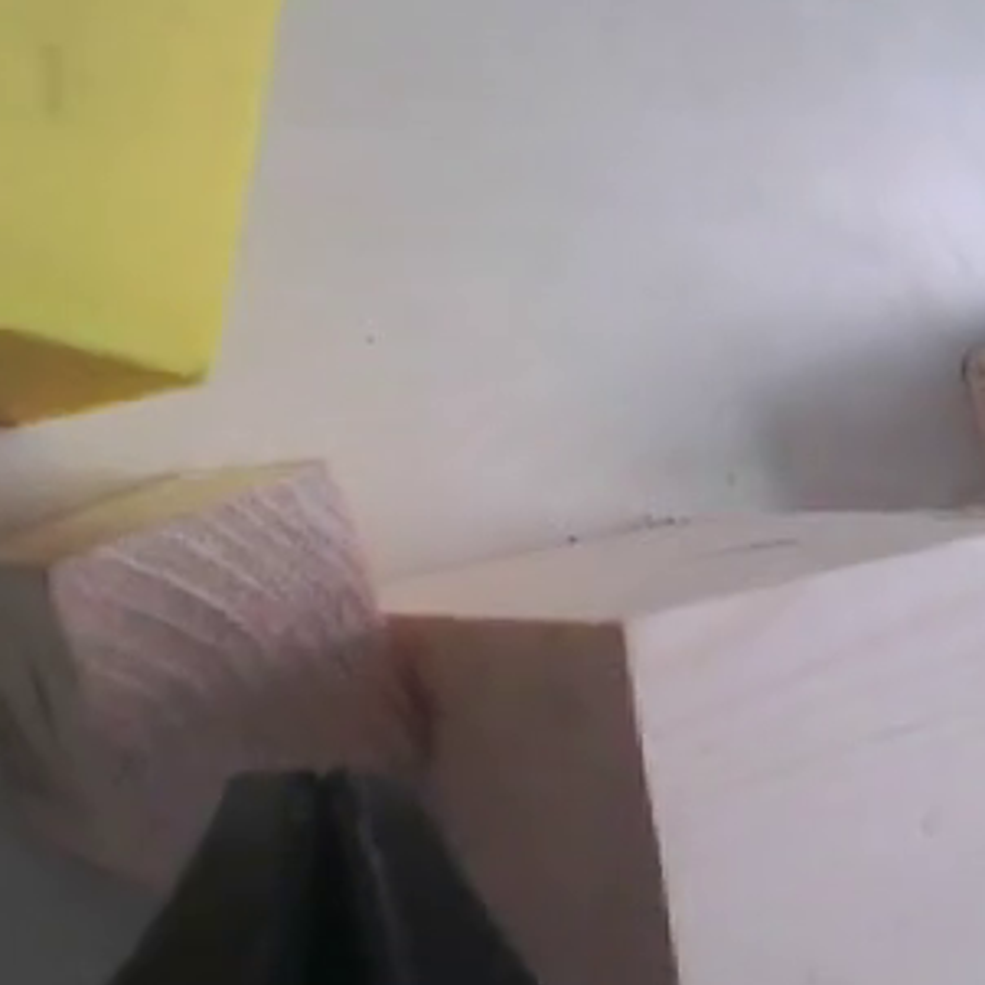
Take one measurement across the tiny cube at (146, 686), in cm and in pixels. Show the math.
Real size ≈ 4.6 cm
Endpoints: (16, 739), (373, 595)
Size in the image = √((373 − 16)² + (739 − 595)²) = 385 px
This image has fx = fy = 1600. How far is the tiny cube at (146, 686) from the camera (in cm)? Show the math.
Depth = focal length × real size / size in the image = 1600 × 4.6 / 385 = 19.1 cm
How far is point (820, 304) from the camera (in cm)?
28.0
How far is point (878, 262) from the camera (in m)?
0.29
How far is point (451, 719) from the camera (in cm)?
19.3
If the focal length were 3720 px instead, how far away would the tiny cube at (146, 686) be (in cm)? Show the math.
Depth = focal length × real size / size in the image = 3720 × 4.6 / 385 = 44.4 cm
